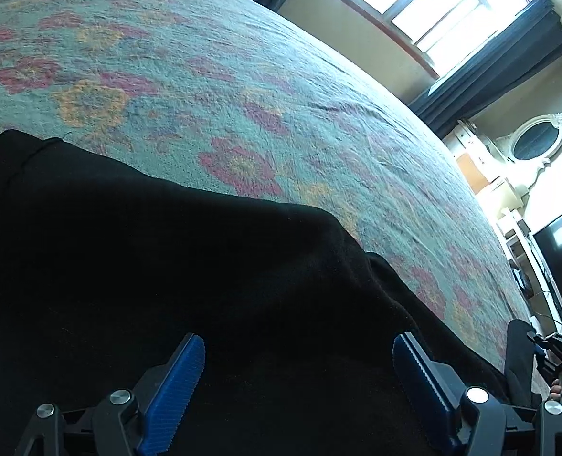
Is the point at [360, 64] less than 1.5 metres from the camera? no
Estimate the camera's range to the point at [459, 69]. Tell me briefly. Close to 2.31 metres.
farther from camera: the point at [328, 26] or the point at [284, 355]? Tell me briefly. Probably the point at [328, 26].
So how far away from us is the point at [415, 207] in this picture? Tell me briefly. Its depth is about 0.47 metres.
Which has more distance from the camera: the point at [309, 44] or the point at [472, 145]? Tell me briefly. The point at [472, 145] is more distant.
